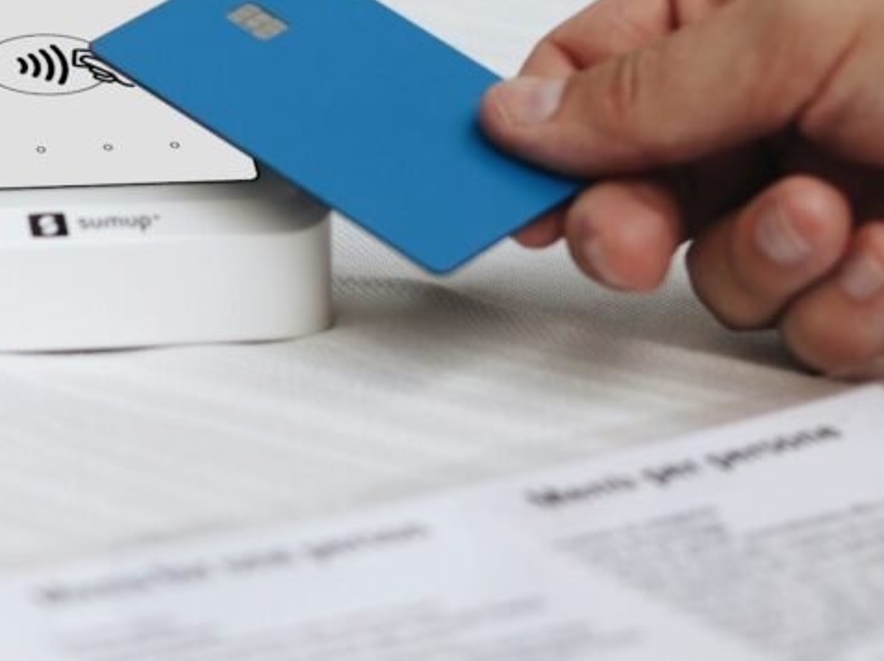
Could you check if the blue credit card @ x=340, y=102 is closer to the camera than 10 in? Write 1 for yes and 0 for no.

0

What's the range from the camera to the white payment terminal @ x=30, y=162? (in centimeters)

The camera is 66.4 cm from the white payment terminal @ x=30, y=162.

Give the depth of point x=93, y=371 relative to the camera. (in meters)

0.647 m.

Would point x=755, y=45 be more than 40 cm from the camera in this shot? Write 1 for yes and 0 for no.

1

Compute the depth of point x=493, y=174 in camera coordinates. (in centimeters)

It's about 64.9 cm away.

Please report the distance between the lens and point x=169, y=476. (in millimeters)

About 609 mm.

